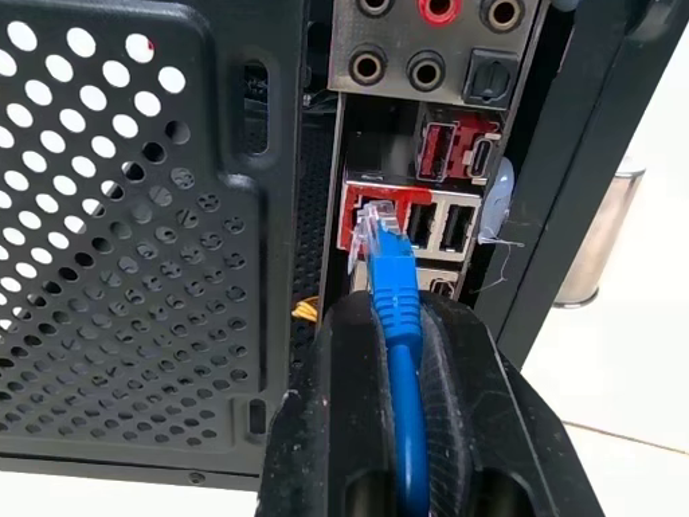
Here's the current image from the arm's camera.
For this image, determine the depth of the port at pixel [365, 211].
Answer: 12.6 centimetres.
Which is the more distant of pixel [214, 449] and pixel [481, 176]?
Answer: Pixel [214, 449].
how far away is pixel [253, 403] from the camera in this shot
Answer: 17.4 centimetres.
What distance separates pixel [251, 116] from the camera?
Answer: 11.6 centimetres.
